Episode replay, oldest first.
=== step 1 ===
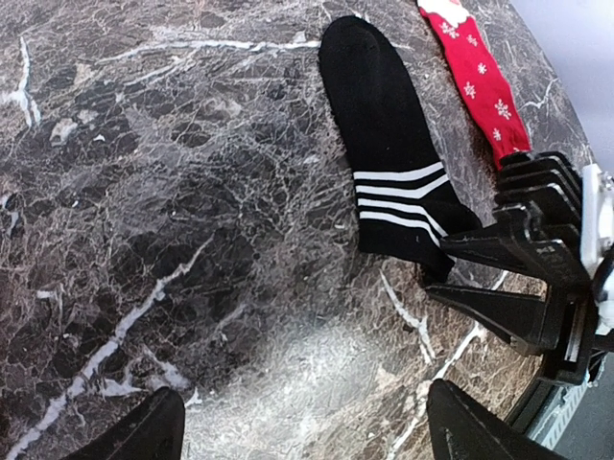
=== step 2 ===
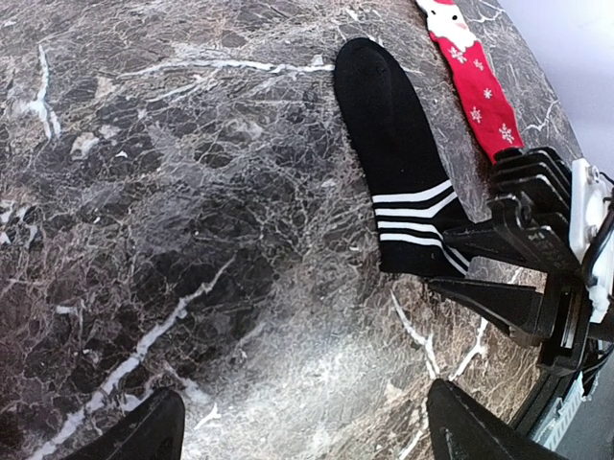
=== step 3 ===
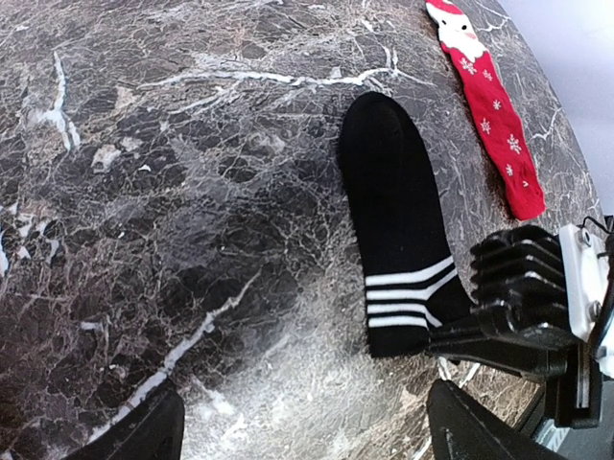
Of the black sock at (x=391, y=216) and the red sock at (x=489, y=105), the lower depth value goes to the black sock.
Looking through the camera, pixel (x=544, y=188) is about 30 centimeters away.
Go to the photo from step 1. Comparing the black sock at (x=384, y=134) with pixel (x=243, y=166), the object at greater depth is the black sock at (x=384, y=134).
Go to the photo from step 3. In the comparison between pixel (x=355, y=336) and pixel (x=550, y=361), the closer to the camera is pixel (x=550, y=361).
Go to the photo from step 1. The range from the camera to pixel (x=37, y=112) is 13 centimeters.
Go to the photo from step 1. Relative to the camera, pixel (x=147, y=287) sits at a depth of 14 centimeters.
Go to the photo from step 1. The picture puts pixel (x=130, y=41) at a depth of 15 centimeters.
